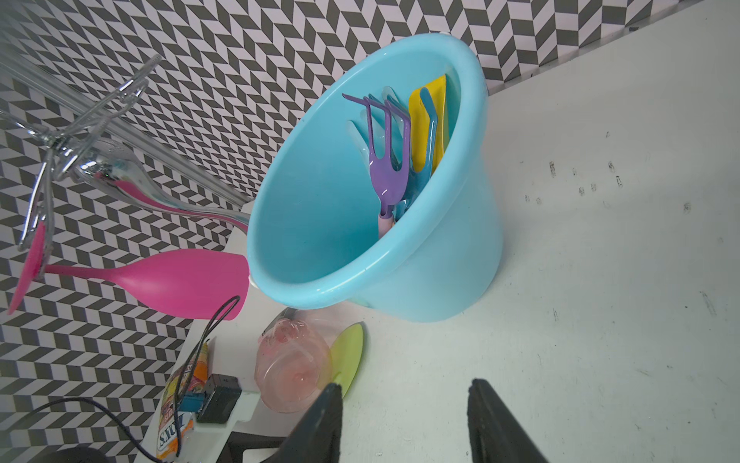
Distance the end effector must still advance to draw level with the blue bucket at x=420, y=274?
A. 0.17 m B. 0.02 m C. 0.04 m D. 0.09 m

D. 0.09 m

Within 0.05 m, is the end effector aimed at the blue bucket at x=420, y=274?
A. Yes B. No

A. Yes

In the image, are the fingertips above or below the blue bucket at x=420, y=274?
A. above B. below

B. below

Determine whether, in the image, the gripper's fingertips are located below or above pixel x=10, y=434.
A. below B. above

B. above

